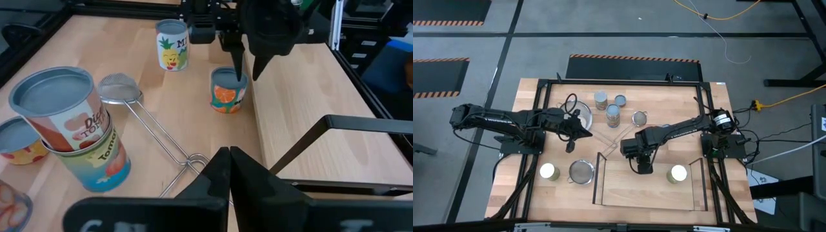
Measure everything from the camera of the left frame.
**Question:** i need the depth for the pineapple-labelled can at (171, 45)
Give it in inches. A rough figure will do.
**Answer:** Approximately 16in.

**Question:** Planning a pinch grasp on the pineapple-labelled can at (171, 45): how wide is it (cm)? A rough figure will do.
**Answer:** Roughly 6cm.

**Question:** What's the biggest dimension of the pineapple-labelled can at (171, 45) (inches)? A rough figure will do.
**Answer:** 4in or so.

